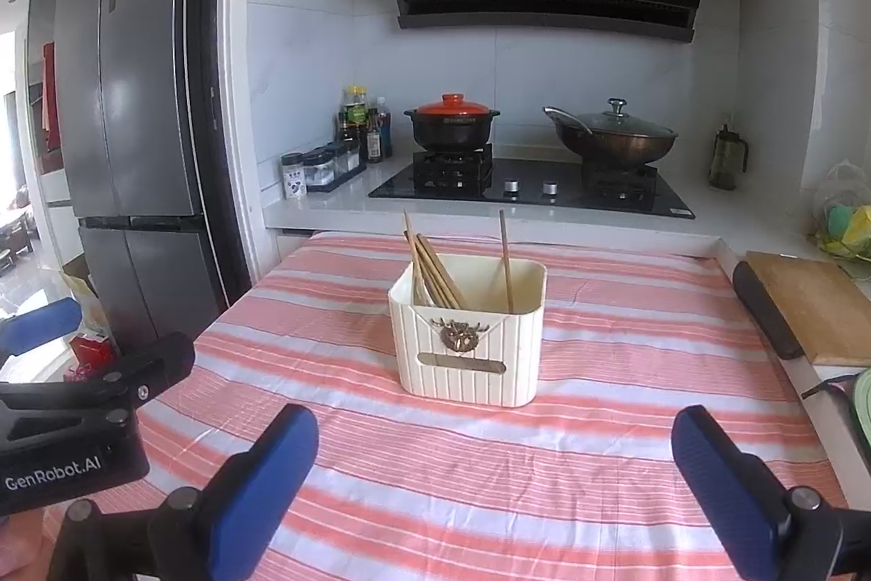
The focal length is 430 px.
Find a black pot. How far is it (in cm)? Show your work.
Position in the image: (436, 131)
Endpoints: (413, 130), (490, 130)
Size in pixels = 490 - 413 = 77 px
Actual size ~ 19.7 cm
Depth = focal length * actual size / size in pixels = 430 * 19.7 / 77 = 110.0 cm
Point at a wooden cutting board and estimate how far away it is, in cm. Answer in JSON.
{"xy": [835, 324], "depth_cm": 46.3}
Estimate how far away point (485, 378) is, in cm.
45.2
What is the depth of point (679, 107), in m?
1.185
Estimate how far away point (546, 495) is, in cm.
36.3
